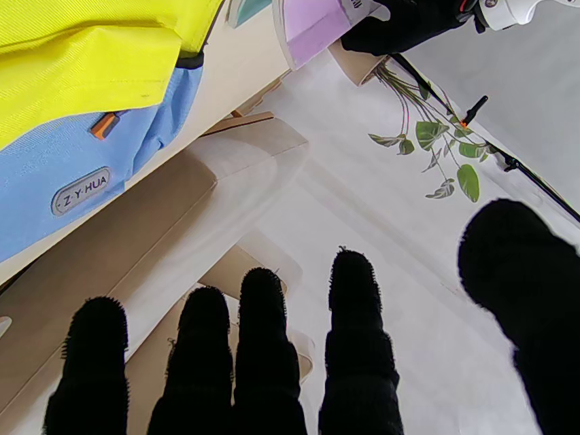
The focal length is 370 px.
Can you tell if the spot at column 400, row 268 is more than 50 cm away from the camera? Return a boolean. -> true
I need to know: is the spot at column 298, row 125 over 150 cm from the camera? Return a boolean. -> false
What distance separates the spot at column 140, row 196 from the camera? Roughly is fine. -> approximately 60 cm
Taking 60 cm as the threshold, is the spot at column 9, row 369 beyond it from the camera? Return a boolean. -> false
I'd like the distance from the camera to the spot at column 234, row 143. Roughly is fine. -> approximately 73 cm
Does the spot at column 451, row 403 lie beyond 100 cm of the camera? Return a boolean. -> false
